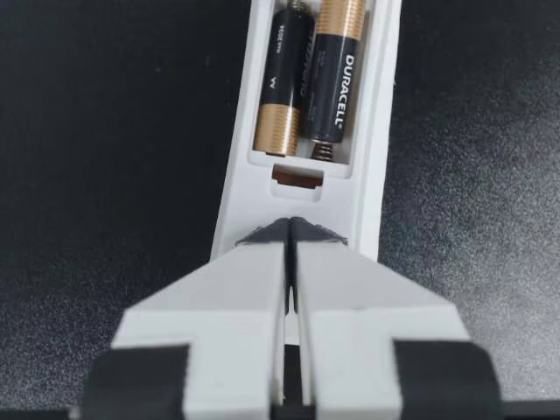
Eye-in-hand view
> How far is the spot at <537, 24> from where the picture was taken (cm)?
23.2 centimeters
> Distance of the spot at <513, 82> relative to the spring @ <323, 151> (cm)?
9.5 centimeters
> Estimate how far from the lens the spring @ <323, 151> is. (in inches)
7.7 inches
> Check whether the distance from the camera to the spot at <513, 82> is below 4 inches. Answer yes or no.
no
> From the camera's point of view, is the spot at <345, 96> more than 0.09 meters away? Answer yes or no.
yes
